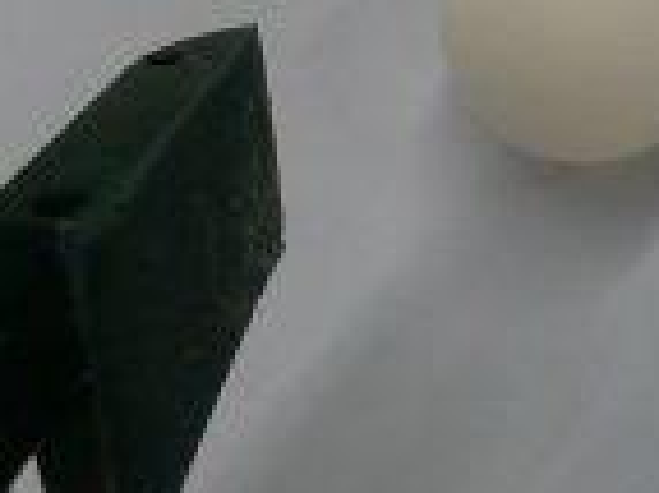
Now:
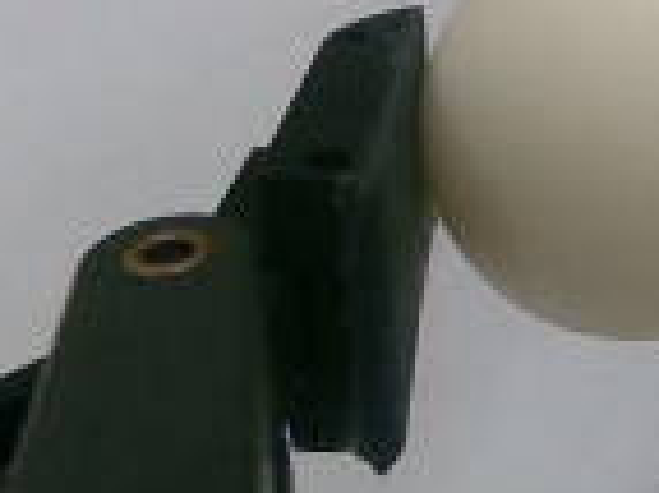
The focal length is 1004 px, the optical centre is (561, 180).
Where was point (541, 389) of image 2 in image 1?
[638, 414]
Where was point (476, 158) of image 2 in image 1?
moved
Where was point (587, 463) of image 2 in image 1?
out of view
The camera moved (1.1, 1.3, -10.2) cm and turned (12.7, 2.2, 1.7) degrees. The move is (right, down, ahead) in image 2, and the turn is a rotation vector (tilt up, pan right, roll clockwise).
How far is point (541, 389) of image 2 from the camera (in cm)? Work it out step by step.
Match in image 1: (638, 414)
Lens distortion: small
Corrected for the turn = (638, 414) rotated by (-12.7, -2.2, -1.7) degrees = (615, 663)
Shift in y = 663 - 389 = 274 px
Pixels from centre = 663 - 180 = 483 px
Depth = (focal length * move down - pixels from centre * move ahead) / shift = (1004 * 1.3 - 483 * (-10.2)) / 274 = (1305.2 - (-4926.6)) / 274 = 6231.8 / 274 = 22.7 cm
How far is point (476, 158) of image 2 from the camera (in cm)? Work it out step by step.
Match in image 1: it moved, so can't triangulate
Estimated depth: about 9.7 cm
